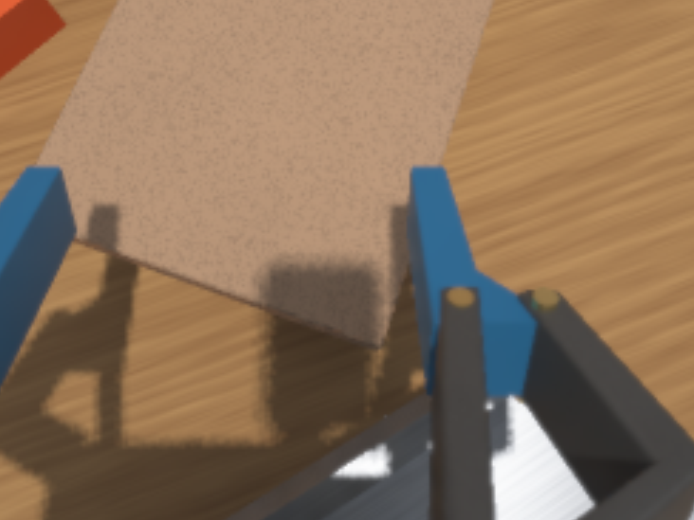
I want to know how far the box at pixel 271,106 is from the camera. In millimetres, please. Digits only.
228
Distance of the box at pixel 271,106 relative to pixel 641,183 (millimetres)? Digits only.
135
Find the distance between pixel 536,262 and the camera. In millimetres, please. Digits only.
252
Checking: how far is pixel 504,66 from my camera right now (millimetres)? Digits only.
264
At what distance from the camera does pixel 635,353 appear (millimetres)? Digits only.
248
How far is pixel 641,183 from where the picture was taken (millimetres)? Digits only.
257
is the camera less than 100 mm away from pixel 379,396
No.
